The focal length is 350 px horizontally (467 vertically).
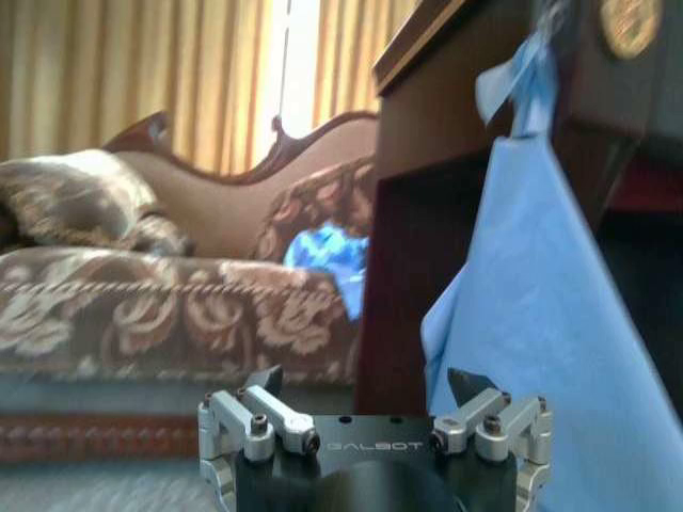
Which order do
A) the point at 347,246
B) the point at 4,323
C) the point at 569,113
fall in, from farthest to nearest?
the point at 347,246 > the point at 4,323 > the point at 569,113

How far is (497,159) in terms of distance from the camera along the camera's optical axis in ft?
0.863

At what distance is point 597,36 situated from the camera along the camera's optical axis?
249 mm

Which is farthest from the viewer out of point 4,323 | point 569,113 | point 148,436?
point 148,436

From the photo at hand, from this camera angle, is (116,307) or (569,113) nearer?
(569,113)

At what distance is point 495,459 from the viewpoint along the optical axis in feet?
0.397

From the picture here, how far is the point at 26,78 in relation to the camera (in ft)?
6.734

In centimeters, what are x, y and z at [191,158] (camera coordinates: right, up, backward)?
(-101.1, 51.5, -227.1)

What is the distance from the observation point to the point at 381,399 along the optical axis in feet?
2.002

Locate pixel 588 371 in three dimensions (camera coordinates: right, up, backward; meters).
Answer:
(0.155, -0.052, -0.220)

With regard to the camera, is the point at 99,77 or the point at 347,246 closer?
the point at 347,246

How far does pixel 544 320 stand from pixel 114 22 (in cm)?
269.8

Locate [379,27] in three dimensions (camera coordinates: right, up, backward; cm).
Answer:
(24.5, 127.4, -249.2)

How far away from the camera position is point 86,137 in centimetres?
215.3

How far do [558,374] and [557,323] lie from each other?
1.01 inches

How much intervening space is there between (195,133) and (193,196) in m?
0.780

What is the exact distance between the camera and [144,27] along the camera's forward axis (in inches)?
84.88

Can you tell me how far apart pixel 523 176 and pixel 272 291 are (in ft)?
2.445

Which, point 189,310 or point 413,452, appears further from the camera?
point 189,310

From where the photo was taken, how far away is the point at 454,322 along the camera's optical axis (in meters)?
0.298

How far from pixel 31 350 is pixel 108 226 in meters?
0.327

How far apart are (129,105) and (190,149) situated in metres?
0.411

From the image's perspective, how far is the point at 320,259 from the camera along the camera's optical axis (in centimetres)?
128.2
